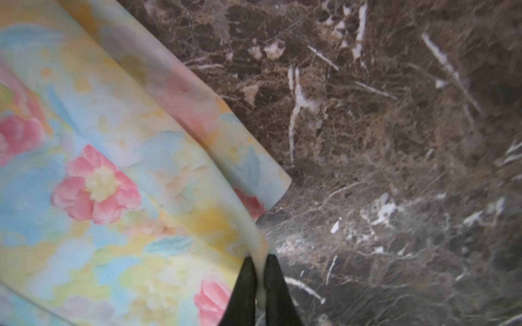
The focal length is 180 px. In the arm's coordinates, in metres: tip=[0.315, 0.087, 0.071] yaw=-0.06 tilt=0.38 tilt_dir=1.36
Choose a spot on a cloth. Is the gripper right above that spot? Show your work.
Cloth: at (254, 169)
Going straight down, the gripper lands at: (259, 266)
Offset right in the image ≈ 0.000 m
Offset up in the image ≈ 0.040 m
Image right, in the arm's axes = (cos(yaw), sin(yaw)) = (cos(-0.06), sin(-0.06)) = (0.998, -0.060)
Image up, in the arm's axes = (-sin(yaw), cos(yaw)) = (0.060, 0.998)
Move = offset right × image right + offset up × image up = 0.000 × (0.998, -0.060) + 0.040 × (0.060, 0.998) = (0.002, 0.040) m
Target = tip + move = (0.315, 0.087) + (0.002, 0.040) = (0.317, 0.127) m
Length of the move = √(0.002² + 0.040²) = 0.040 m
Lined up (within 0.02 m)? 0.040 ≥ 0.02, so no
